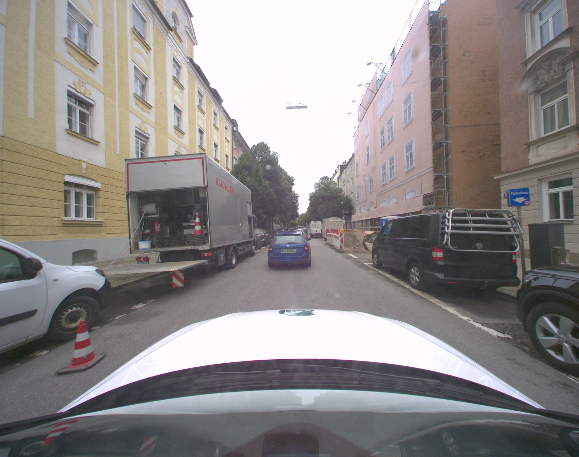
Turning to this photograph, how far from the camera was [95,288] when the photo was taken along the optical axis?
11.5 ft

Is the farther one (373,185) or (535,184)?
(373,185)

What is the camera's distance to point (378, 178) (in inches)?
911

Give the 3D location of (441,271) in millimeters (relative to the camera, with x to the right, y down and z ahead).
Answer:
(3233, 963, 4735)

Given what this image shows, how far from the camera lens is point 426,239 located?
5090 mm

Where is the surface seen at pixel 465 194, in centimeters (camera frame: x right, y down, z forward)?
(1074, -201, 1354)

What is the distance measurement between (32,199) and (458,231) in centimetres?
1343

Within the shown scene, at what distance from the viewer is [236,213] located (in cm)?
933

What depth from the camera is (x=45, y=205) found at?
27.3ft

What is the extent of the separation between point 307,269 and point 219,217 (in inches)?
143

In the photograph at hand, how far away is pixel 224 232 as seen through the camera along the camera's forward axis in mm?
7795

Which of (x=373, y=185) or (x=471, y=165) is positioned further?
(x=373, y=185)

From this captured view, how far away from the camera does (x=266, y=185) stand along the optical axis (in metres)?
23.0

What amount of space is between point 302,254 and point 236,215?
3.59m

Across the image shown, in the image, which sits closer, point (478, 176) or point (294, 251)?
point (294, 251)

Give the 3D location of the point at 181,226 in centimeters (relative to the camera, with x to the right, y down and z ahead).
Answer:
(-431, -4, 830)

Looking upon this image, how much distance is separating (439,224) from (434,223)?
104 millimetres

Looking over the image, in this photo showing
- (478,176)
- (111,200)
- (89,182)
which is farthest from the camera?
(478,176)

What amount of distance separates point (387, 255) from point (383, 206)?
46.2 feet

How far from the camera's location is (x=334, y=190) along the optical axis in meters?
40.1

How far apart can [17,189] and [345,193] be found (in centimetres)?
4486

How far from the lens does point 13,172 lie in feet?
24.2

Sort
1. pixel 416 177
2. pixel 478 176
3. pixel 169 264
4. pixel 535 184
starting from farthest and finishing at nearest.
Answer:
pixel 416 177 > pixel 478 176 > pixel 535 184 > pixel 169 264
